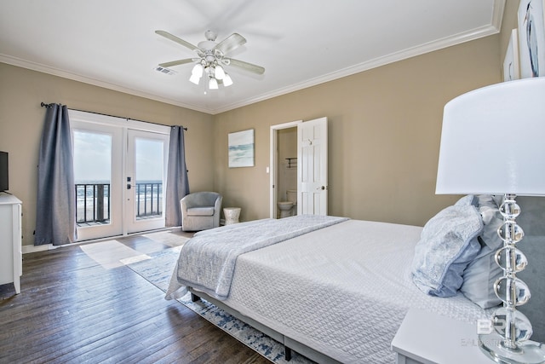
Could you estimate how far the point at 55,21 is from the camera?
2592 mm

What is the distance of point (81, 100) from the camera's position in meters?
4.03

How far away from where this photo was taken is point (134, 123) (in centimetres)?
462

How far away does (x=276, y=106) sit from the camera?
473 centimetres

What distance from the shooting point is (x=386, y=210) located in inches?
135

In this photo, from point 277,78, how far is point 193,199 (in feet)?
9.69

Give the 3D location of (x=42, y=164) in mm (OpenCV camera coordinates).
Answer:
(-3417, -265, 3621)

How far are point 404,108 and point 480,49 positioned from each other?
0.95 meters

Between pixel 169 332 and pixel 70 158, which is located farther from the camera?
pixel 70 158

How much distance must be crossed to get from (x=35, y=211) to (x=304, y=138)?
168 inches

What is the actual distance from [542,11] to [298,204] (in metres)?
3.38

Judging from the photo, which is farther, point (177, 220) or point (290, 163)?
point (290, 163)

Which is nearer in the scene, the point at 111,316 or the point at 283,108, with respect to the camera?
the point at 111,316

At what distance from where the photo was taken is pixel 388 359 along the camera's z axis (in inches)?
39.4

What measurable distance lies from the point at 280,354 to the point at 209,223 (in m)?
3.63

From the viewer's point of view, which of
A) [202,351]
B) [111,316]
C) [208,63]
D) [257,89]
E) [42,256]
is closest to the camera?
[202,351]

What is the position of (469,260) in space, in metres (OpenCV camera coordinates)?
(0.84, 0.33, 1.04)

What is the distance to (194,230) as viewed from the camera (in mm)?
4934

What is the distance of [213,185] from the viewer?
602cm

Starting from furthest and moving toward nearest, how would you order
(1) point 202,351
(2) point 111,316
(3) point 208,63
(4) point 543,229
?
1. (3) point 208,63
2. (2) point 111,316
3. (1) point 202,351
4. (4) point 543,229

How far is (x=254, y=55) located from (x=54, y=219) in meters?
3.81

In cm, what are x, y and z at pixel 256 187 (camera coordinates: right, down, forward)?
(-33, 11, 510)

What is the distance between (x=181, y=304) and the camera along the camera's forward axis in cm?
215
